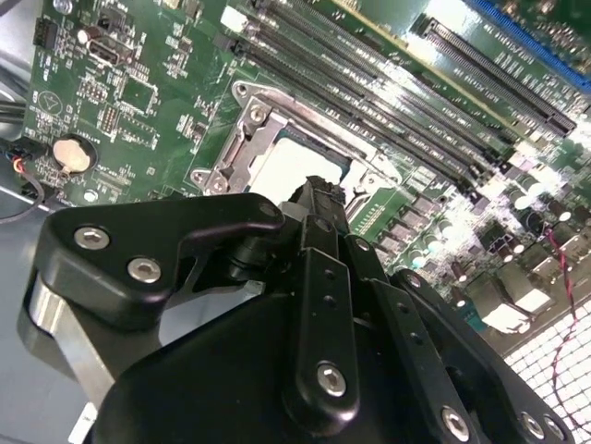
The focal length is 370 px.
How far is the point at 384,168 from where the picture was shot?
199 millimetres

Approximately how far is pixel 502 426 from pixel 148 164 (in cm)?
19.7

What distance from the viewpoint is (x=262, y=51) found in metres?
0.169

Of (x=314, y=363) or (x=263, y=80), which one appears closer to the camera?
(x=314, y=363)

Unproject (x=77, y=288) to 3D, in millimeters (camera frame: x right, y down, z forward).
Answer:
(-39, 12, 65)

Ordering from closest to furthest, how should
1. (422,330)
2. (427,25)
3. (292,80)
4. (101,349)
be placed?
(101,349) → (422,330) → (427,25) → (292,80)

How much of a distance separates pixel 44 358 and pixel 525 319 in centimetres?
23.7

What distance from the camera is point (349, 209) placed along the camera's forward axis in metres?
0.211

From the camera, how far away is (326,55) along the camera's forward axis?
0.169m

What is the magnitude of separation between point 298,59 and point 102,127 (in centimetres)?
11.2

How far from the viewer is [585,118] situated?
7.10 inches

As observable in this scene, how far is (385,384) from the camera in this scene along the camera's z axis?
0.076 meters

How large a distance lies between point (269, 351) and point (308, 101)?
0.140 m

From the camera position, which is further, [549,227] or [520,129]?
[549,227]

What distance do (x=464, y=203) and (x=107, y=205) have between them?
19.0 cm

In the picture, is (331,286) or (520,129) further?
(520,129)

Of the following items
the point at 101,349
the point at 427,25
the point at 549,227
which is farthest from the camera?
the point at 549,227

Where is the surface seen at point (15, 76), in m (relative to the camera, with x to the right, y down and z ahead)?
(-0.154, -0.079, 0.200)

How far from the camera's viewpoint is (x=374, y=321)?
0.302 feet

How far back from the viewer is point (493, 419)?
0.081 metres

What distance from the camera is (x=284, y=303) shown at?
85mm

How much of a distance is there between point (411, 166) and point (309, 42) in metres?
0.083

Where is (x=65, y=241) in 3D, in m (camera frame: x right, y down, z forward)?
(-0.041, 0.004, 0.066)
